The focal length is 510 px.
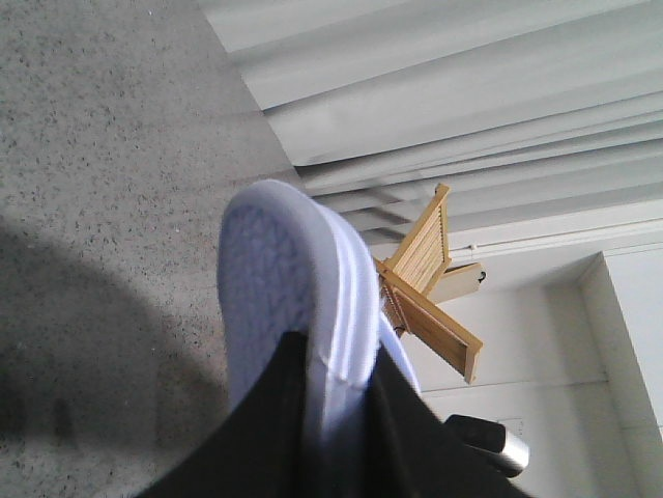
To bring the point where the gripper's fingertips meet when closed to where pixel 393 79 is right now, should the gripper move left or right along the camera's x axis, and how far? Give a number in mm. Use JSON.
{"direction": "right", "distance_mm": 94}

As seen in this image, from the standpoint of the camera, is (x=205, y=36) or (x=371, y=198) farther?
(x=371, y=198)

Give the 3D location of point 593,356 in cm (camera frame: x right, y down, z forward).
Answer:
(90.9, 44.6, 179.5)

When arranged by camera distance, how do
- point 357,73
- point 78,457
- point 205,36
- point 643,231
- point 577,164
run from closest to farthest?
point 78,457
point 205,36
point 357,73
point 577,164
point 643,231

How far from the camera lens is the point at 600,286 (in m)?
1.647

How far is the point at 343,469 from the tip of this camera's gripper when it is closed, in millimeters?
32

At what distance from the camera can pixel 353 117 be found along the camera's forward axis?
32.58 inches

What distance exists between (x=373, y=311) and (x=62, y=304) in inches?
10.11

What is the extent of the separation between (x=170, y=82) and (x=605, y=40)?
599mm

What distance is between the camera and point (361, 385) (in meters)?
0.091

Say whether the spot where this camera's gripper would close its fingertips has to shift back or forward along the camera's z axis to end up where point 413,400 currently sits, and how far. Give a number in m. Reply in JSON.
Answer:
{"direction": "back", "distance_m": 0.030}

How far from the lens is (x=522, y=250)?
1433 millimetres

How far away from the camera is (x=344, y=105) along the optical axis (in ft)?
2.663

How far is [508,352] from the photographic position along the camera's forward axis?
6.108ft

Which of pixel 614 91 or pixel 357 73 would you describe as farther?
pixel 614 91

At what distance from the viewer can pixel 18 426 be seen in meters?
0.251

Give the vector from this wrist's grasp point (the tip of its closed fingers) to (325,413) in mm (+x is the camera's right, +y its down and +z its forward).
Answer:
(-1, -2, -30)

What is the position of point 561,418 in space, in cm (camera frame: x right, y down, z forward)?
(78.6, 65.0, 176.2)

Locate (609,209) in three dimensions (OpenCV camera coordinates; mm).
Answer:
(680, -47, 1263)

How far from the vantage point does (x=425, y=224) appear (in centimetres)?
97.3

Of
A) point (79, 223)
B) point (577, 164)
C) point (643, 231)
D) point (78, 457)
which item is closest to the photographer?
point (78, 457)

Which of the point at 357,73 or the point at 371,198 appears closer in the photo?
the point at 357,73

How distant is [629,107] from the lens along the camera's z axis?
880 millimetres

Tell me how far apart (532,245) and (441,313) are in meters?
0.648

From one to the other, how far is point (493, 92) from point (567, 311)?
1313 mm

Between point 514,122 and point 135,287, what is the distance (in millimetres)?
718

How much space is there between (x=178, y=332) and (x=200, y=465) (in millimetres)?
374
